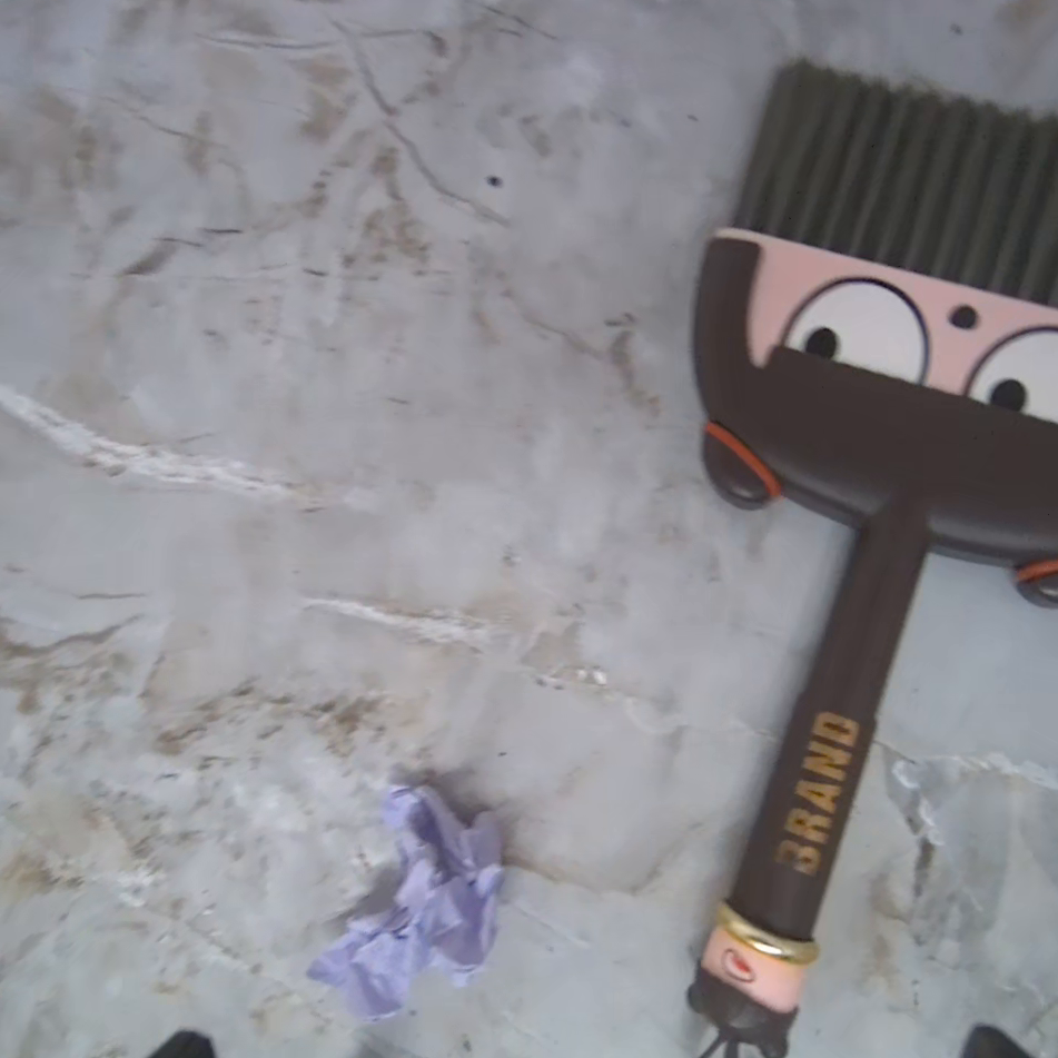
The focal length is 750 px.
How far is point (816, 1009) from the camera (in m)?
0.224
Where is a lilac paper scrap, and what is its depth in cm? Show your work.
Position in the image: (443, 919)
Edges: (371, 1020), (460, 821)
Span in the image = sqrt((460 - 371)^2 + (1020 - 821)^2) = 218 px
Actual span: about 6.4 cm
Depth = focal length * actual span / span in the image = 750 * 6.4 / 218 = 22.0 cm
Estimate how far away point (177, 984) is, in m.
0.265
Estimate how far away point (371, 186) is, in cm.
26.1
